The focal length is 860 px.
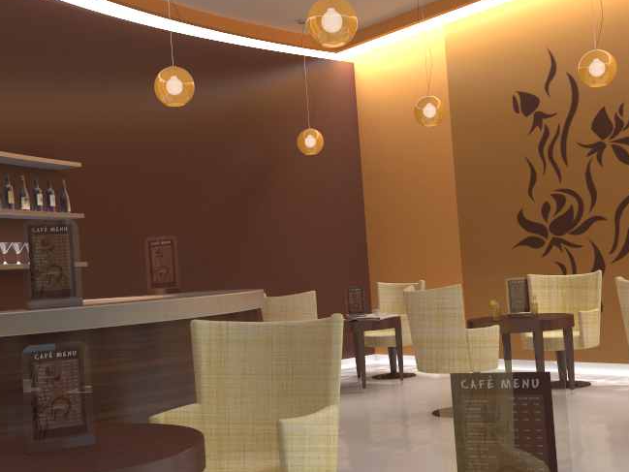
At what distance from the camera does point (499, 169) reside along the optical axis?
9223mm

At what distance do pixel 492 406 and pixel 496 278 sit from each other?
26.5ft

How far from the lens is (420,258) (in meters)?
10.1

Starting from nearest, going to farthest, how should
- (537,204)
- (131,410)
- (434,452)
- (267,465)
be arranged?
(267,465) → (131,410) → (434,452) → (537,204)

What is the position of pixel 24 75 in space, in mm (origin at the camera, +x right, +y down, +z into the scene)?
(-2461, -1365, 7334)

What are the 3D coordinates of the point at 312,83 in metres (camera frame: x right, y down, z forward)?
(-0.02, -1.85, 10.46)

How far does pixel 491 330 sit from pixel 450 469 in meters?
5.18

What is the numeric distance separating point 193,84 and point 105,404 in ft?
10.3

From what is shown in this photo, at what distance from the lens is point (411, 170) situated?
33.5 feet

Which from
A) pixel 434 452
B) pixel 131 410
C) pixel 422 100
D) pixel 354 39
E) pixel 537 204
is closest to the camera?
pixel 131 410

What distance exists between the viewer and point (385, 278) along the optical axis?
34.8ft

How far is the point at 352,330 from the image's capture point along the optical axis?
818 centimetres

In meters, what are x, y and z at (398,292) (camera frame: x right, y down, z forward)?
(0.94, 0.63, 9.59)

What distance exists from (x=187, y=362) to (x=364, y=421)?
2763 mm

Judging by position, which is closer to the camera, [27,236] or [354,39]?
[27,236]

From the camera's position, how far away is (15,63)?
7.25m

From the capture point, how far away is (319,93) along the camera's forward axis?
1052 centimetres

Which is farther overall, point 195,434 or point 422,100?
point 422,100

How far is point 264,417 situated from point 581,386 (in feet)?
15.7

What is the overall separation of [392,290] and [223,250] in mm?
1935

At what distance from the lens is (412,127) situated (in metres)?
10.2

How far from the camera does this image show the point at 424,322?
6.52 meters

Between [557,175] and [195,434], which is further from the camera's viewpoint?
[557,175]
